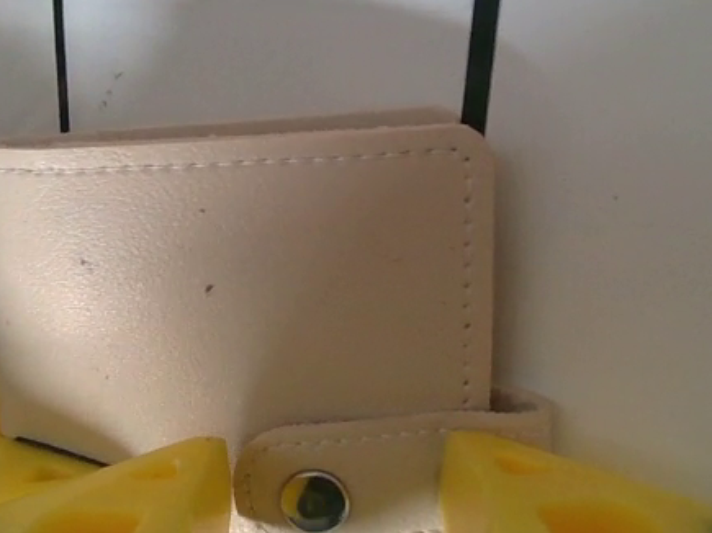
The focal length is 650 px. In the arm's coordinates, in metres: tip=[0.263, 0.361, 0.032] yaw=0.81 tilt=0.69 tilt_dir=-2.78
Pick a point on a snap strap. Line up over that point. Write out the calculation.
Snap strap: pixel (396, 455)
Spot straight below the gripper: (336, 467)
Gap right in the picture ≈ 0.007 m
Gap up in the picture ≈ 0.003 m
Picture right, in the arm's axes = (cos(yaw), sin(yaw)) = (cos(0.81), sin(0.81)) = (0.689, 0.724)
Picture up, in the arm's axes = (-sin(yaw), cos(yaw)) = (-0.724, 0.689)
Move = gap right × picture right + gap up × picture up = 0.007 × (0.689, 0.724) + 0.003 × (-0.724, 0.689) = (0.003, 0.007) m
Goal = tip + move = (0.263, 0.361) + (0.003, 0.007) = (0.266, 0.368) m
Distance to move = √(0.003² + 0.007²) = 0.008 m
Lined up before the move (within 0.02 m)? 0.008 < 0.02, so yes
